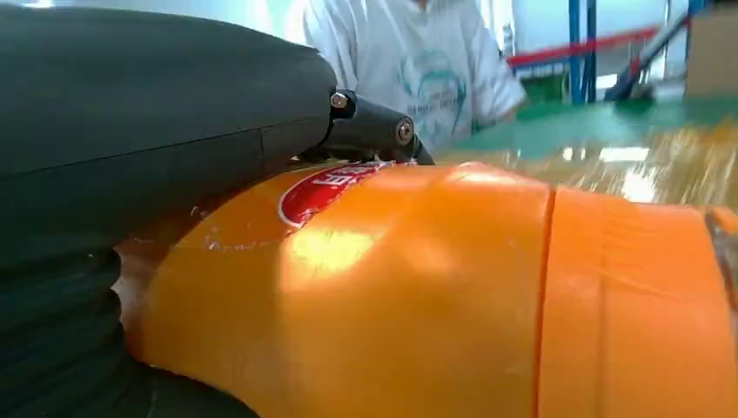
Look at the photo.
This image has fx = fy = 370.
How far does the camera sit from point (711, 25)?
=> 47.3 cm.
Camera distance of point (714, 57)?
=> 48.1 cm.
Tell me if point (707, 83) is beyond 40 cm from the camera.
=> Yes.
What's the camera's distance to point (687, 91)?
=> 51.1 cm.
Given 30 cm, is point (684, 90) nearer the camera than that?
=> No.
